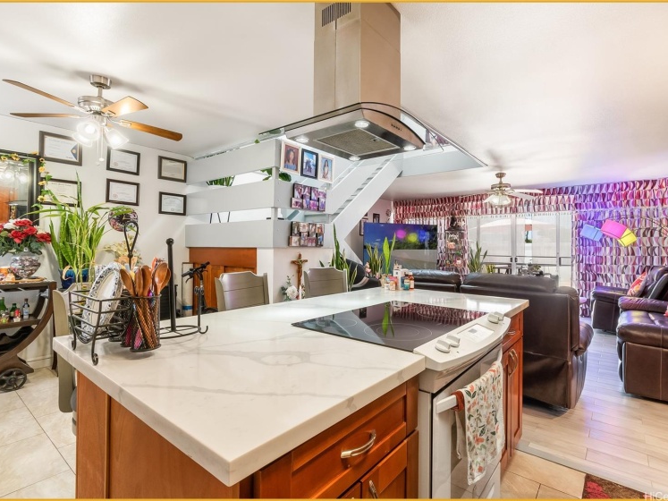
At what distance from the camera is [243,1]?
172 cm

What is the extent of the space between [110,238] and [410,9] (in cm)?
393

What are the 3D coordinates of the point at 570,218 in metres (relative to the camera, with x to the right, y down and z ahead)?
(4.36, -0.58, 6.31)

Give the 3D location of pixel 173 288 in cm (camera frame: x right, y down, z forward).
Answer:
(-57, 14, 127)

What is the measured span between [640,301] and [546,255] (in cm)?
267

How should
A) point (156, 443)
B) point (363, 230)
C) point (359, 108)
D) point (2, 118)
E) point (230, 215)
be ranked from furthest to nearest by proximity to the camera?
point (363, 230)
point (230, 215)
point (2, 118)
point (359, 108)
point (156, 443)

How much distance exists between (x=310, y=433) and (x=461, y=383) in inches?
27.0

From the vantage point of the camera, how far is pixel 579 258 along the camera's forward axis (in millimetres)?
5979

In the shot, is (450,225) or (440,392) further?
(450,225)

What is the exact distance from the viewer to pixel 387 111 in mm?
1623

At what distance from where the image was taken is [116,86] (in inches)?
104

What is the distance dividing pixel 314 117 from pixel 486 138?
2.57 m

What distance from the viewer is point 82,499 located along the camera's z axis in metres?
1.07

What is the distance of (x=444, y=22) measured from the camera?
1799 millimetres

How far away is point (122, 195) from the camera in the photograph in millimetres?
4116

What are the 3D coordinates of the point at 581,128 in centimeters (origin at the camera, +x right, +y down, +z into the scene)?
(230, -113, 318)

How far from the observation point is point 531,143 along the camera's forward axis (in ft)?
12.0

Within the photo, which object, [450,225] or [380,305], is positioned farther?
[450,225]

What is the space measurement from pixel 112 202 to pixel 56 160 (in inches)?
24.5

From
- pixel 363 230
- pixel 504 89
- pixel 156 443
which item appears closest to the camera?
pixel 156 443

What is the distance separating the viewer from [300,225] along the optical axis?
3875mm

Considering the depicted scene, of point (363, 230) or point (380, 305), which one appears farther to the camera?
point (363, 230)

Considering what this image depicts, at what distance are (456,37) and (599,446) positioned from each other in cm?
259
